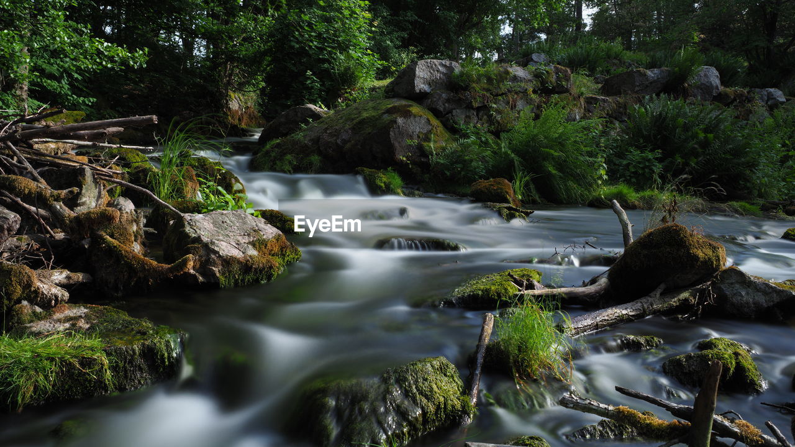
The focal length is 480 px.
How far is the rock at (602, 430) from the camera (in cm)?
232.4
